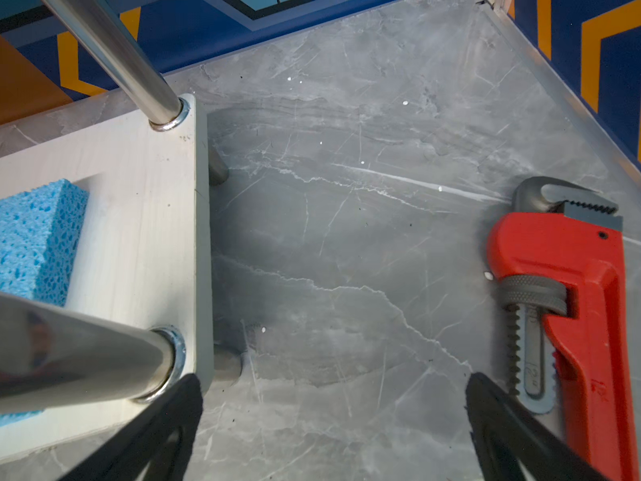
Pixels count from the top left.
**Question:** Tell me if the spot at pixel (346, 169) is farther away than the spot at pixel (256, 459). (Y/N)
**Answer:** Y

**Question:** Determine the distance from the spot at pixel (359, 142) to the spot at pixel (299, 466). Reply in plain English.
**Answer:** The spot at pixel (359, 142) and the spot at pixel (299, 466) sit about 22.5 cm from each other.

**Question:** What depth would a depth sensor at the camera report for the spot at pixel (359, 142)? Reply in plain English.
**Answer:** The depth at the spot at pixel (359, 142) is 24.1 cm.

